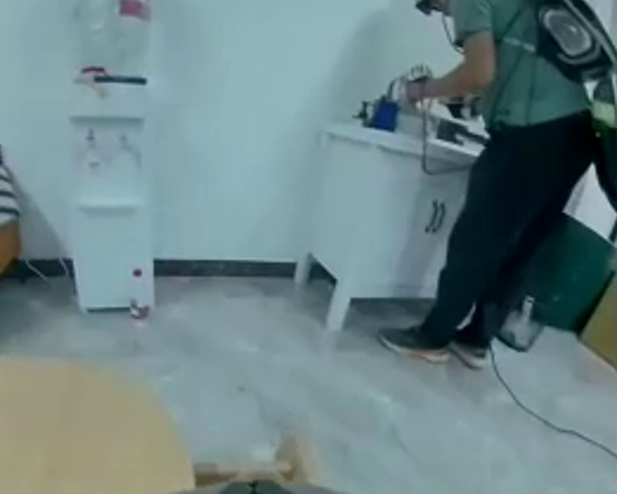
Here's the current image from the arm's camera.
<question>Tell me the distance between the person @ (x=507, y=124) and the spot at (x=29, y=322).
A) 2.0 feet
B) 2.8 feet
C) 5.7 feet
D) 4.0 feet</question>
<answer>C</answer>
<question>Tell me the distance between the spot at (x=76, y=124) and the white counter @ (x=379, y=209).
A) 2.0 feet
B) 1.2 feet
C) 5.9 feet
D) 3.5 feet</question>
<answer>D</answer>
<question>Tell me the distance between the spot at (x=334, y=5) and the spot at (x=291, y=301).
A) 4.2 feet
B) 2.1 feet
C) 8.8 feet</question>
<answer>A</answer>
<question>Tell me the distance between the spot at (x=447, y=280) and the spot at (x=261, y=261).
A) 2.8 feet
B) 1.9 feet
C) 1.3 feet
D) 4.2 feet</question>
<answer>A</answer>
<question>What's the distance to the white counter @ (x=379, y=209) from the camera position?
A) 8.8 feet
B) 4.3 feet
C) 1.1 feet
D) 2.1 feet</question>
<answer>B</answer>
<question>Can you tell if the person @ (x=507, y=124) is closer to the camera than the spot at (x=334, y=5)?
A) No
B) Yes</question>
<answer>B</answer>
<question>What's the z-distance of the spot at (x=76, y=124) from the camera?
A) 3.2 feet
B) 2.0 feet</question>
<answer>A</answer>
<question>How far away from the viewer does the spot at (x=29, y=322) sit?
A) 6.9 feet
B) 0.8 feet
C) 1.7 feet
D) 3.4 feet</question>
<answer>D</answer>
